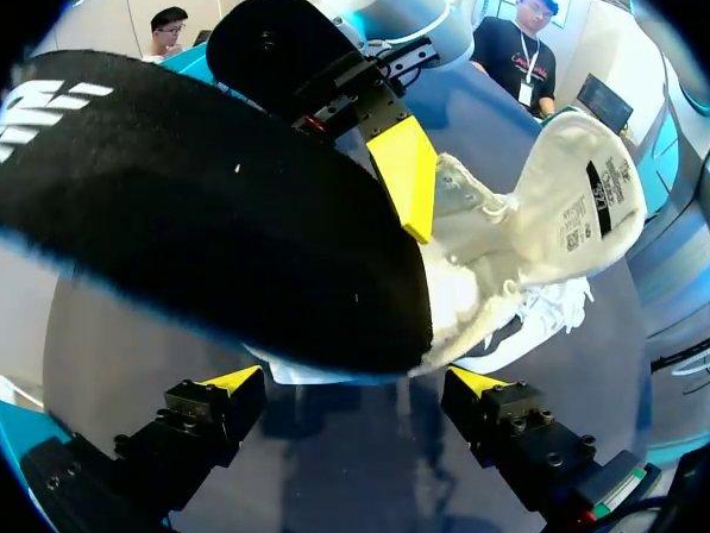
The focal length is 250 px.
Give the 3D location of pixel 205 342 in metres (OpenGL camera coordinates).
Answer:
(-0.125, -0.062, -0.176)

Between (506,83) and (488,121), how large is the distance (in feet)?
2.831

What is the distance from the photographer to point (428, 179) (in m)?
0.077

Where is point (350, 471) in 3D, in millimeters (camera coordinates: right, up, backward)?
(-4, -145, -135)

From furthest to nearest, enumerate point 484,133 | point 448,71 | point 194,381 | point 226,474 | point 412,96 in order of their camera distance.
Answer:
1. point 448,71
2. point 412,96
3. point 484,133
4. point 194,381
5. point 226,474

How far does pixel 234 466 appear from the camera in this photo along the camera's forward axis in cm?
12.9

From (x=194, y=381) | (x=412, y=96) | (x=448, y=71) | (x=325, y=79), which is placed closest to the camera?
(x=325, y=79)

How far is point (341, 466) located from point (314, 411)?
0.048 meters

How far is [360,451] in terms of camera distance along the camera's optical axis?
0.143 meters

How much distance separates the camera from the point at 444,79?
18.14 inches

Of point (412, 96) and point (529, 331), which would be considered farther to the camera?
point (412, 96)

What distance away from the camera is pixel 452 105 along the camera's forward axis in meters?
0.379

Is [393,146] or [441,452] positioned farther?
[441,452]

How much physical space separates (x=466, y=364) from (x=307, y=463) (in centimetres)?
13.5

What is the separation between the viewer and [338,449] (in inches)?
5.65

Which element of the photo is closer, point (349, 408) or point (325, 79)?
point (325, 79)

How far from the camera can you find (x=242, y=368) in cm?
16.9

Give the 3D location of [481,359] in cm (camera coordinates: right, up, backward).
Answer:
(8.7, -6.4, -15.0)

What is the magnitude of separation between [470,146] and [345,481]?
41.3 cm

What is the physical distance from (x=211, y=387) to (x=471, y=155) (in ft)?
1.216

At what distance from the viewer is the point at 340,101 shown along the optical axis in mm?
111

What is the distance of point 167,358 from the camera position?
0.166 m
